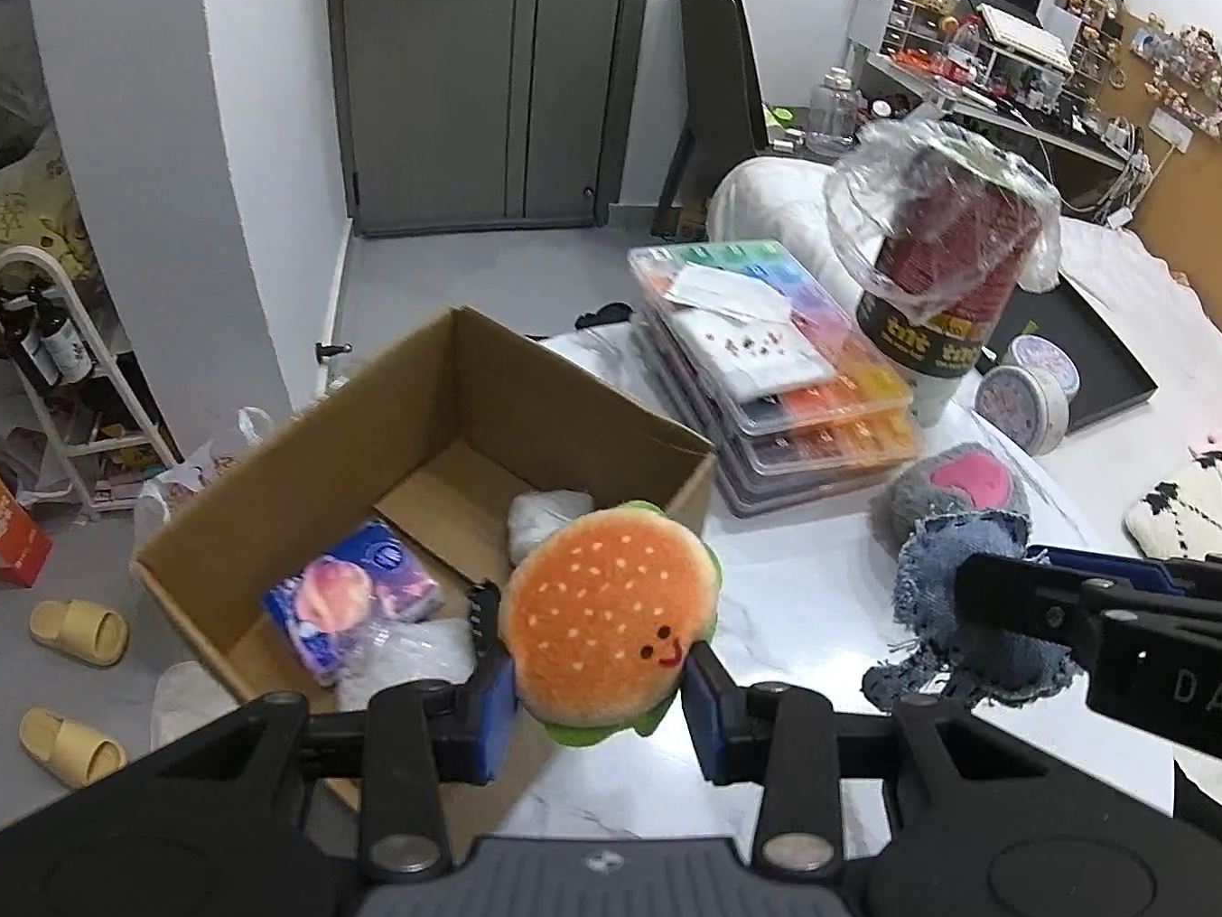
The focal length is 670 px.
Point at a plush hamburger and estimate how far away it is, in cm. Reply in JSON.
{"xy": [601, 616], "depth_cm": 14.6}
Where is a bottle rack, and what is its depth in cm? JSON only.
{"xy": [105, 347], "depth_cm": 83.3}
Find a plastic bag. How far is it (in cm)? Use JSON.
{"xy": [963, 216], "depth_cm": 32.2}
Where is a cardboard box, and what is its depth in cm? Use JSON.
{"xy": [466, 416], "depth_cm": 37.6}
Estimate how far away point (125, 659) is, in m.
0.941
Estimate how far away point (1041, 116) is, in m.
1.405
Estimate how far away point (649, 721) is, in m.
0.145
